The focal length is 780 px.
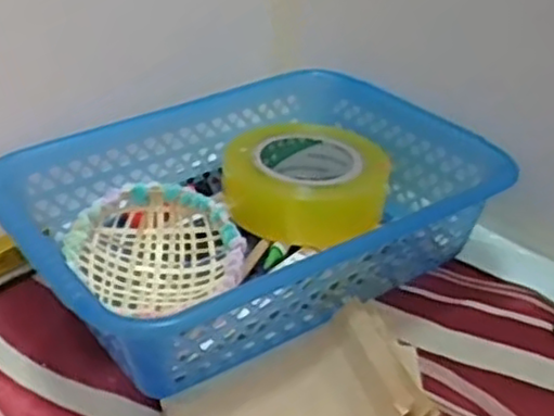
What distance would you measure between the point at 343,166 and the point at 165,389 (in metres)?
0.258

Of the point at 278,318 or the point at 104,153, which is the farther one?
the point at 104,153

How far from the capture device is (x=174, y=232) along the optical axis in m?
0.576

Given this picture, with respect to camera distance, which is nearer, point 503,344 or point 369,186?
point 503,344

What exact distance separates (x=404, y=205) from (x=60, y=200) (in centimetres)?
27.6

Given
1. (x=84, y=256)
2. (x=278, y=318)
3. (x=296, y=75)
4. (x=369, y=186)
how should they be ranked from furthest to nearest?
(x=296, y=75), (x=369, y=186), (x=84, y=256), (x=278, y=318)

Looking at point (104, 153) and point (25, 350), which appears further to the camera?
point (104, 153)

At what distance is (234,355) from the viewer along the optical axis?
0.473 metres

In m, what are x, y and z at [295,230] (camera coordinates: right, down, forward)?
(0.014, 0.017, 0.597)

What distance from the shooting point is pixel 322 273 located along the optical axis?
19.04 inches

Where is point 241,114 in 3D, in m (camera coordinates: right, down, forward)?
(-0.030, -0.079, 0.657)

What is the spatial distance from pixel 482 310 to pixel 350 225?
0.114 metres

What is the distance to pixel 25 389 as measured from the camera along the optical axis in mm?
480

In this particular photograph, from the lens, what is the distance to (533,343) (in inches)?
20.65

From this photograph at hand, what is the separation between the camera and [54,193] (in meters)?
0.577

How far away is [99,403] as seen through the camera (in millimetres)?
474

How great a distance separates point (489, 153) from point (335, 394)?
0.764 feet

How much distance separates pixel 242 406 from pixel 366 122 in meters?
0.293

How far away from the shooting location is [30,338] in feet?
1.693

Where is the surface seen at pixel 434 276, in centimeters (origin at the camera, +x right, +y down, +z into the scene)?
(11.5, 5.0, 57.4)

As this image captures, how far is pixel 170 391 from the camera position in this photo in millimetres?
456

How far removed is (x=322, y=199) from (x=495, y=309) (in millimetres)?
146

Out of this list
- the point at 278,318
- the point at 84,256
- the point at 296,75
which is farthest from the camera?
the point at 296,75
